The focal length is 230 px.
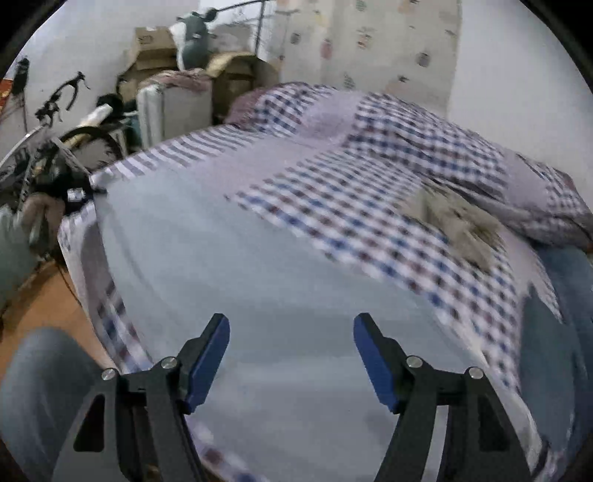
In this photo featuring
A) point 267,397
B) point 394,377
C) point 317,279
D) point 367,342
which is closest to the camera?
point 394,377

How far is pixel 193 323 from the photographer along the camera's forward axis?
0.227 metres

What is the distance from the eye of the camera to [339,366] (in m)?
0.208

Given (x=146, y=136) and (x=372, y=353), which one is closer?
(x=372, y=353)

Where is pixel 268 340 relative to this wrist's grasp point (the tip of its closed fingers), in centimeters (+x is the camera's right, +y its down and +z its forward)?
(-2.6, 4.9, 9.3)

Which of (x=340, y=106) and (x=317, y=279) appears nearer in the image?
(x=317, y=279)

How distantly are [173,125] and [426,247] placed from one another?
1.350m

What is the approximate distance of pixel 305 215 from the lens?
1.472ft

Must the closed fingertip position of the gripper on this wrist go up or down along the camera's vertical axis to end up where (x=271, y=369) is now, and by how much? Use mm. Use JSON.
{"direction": "down", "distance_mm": 74}

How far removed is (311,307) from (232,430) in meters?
0.155

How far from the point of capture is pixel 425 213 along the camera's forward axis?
0.485m

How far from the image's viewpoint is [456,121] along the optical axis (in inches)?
32.75

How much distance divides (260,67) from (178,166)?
4.023 feet

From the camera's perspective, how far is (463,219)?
42.7 cm

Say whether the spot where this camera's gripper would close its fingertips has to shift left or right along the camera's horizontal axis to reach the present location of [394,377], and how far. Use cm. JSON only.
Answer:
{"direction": "right", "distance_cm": 3.4}

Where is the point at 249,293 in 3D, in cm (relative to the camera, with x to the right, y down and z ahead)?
(-4.9, 4.1, 25.5)

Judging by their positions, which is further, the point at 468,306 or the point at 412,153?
the point at 412,153

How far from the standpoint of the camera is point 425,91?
2.736 ft

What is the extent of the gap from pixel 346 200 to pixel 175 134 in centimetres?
113.9

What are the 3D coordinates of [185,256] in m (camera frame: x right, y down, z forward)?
(-0.147, -0.001, 0.290)

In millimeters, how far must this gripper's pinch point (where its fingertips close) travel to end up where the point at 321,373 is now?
111

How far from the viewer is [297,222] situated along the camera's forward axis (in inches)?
16.81

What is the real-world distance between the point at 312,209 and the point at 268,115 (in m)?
0.672

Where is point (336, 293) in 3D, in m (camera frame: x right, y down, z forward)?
(0.050, 0.042, 0.256)

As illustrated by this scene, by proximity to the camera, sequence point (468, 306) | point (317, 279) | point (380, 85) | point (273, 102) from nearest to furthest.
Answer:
1. point (317, 279)
2. point (468, 306)
3. point (273, 102)
4. point (380, 85)

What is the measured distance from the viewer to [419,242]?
42.7 cm

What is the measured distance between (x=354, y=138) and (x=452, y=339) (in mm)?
784
